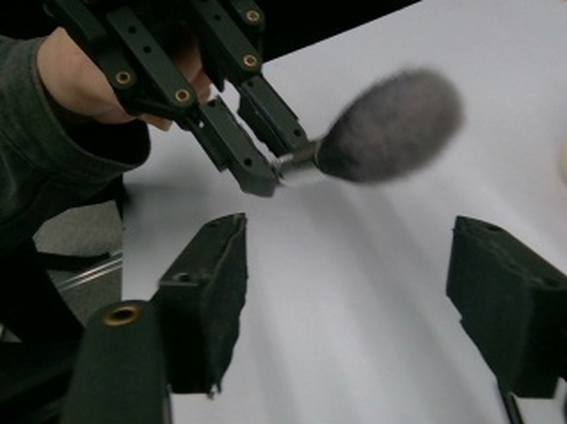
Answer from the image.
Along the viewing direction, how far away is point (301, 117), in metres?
0.385
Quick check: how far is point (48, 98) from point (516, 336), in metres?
0.255
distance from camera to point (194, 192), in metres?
0.355
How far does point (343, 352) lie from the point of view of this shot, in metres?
0.213
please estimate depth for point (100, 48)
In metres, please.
0.152
